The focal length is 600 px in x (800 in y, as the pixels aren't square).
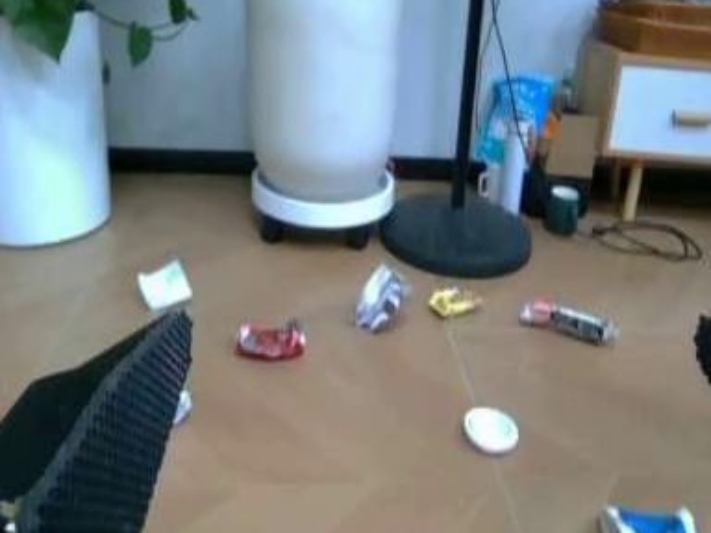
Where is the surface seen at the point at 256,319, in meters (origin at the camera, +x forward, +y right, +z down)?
(1.313, -0.213, 0.087)

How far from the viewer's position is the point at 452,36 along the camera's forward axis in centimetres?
198.7

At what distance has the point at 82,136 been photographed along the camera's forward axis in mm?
1572

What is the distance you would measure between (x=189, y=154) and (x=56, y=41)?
0.695 meters

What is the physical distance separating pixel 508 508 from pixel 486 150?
117.4cm

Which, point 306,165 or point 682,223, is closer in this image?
point 306,165

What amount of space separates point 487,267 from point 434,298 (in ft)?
0.652

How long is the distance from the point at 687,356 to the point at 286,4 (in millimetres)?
1070

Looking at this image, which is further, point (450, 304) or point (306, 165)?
point (306, 165)

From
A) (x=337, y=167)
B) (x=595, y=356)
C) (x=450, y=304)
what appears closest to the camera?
(x=595, y=356)

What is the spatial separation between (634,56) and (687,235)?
0.444 m

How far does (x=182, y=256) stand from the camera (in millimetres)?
1553

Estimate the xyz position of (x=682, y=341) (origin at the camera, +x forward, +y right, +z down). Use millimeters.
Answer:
(1295, 728, 124)

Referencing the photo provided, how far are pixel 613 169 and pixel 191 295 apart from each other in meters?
1.451

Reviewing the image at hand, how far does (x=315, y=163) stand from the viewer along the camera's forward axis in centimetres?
152.3

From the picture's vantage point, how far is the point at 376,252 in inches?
63.22

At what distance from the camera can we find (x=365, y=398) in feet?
3.595

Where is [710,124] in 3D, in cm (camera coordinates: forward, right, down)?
(174.2, 104.7, -31.3)

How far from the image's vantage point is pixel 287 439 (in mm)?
1001

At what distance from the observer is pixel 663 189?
83.43 inches

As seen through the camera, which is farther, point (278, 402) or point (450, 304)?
point (450, 304)

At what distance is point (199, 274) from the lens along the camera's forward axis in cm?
147.8

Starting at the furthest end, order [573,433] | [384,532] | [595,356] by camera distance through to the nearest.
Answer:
[595,356] > [573,433] > [384,532]
